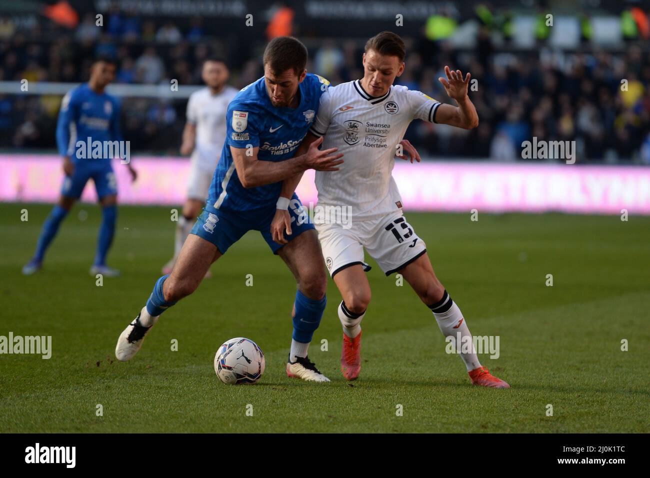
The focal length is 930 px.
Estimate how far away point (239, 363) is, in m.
5.79
